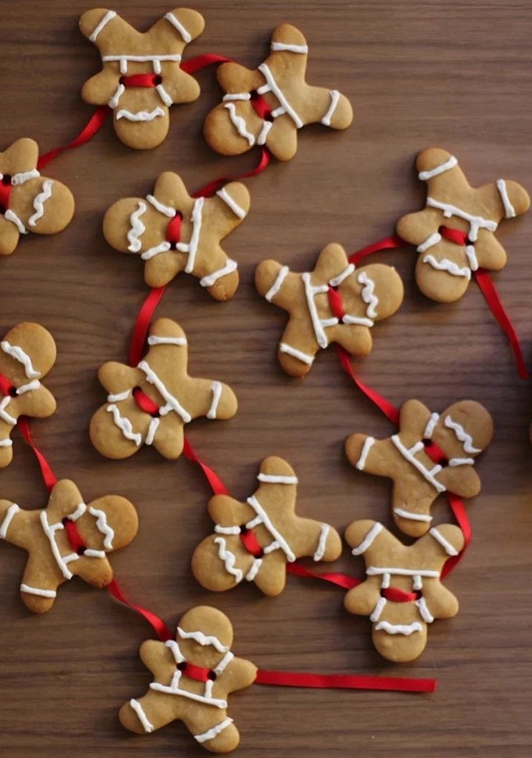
So how far away from us is the white icing decoration at x=465, y=216 in this picture? [millimeters] A rough figure will do. Digits only.
Answer: 828
Need to know how long the white icing decoration at x=465, y=216 is before moving on. [millimeters] A rough figure will do. Digits only.
Answer: 43
Any idea how wide the baked golden brown cookie at x=261, y=535 is? [millimeters] A rough figure will do. Digits only.
Answer: 67
If you measured straight from the gingerbread man cookie at x=426, y=458 to the baked golden brown cookie at x=261, y=535 with a ruler, what would you get? [millimeters] A rough figure will do. Digits only.
Answer: 104
would the gingerbread man cookie at x=426, y=458 be more than 100mm across
Answer: No
